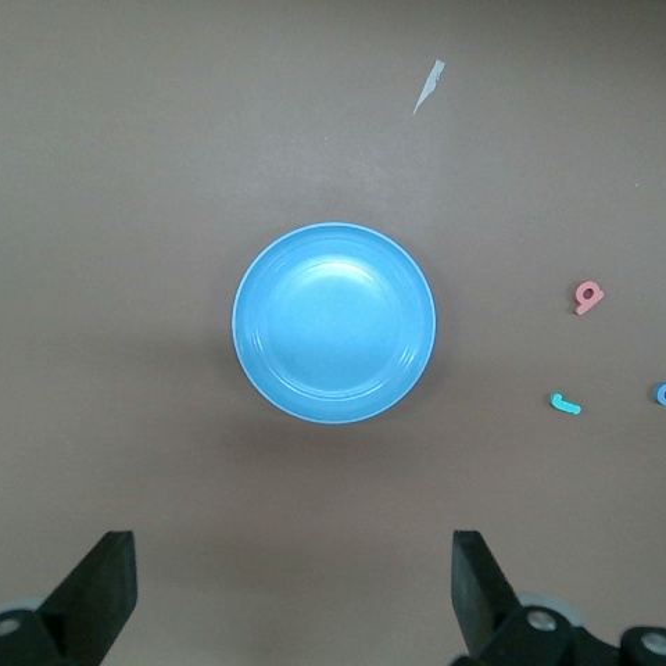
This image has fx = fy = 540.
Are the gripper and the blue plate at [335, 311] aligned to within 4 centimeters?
No

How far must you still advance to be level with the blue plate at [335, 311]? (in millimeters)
Around 380 millimeters forward.

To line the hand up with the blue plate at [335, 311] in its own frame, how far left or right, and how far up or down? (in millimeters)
Move 16 millimeters right and 57 millimeters up.

